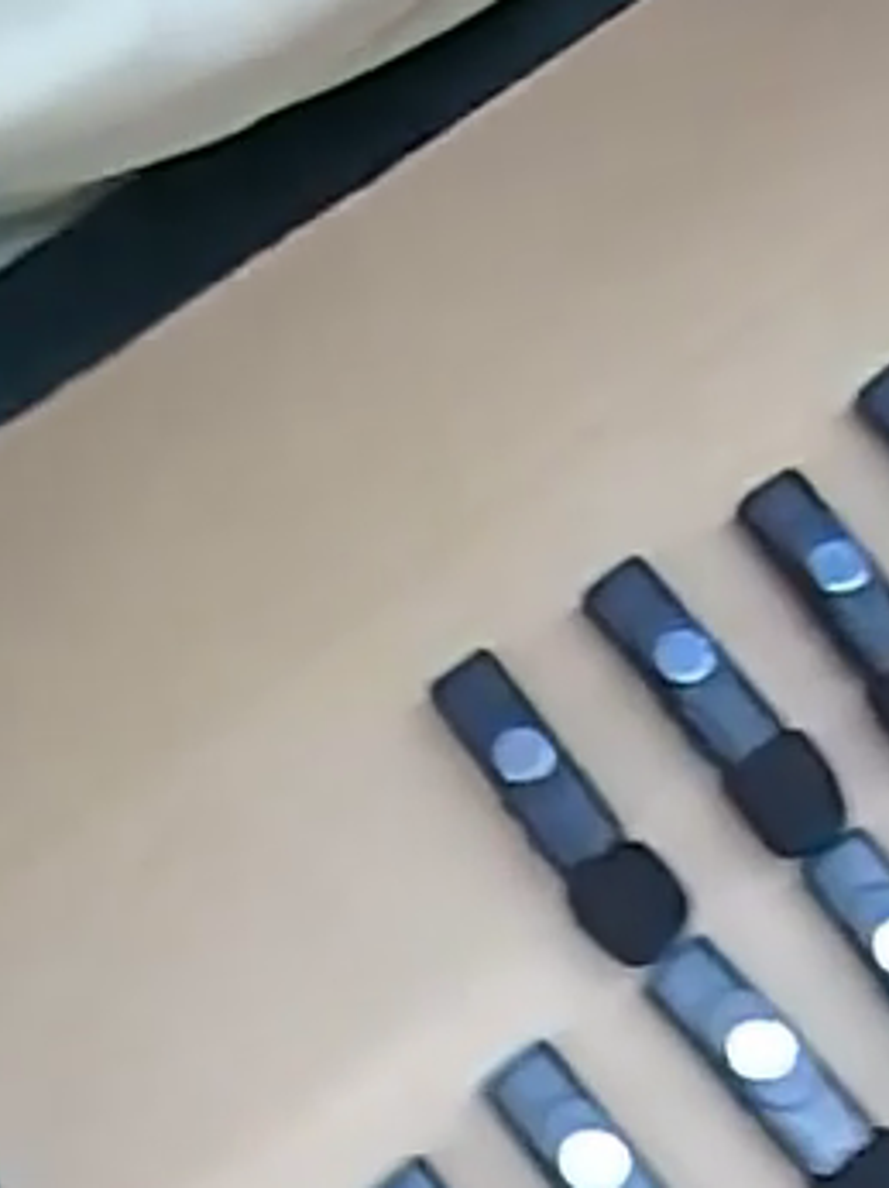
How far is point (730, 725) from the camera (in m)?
0.362
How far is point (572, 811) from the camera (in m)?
0.359
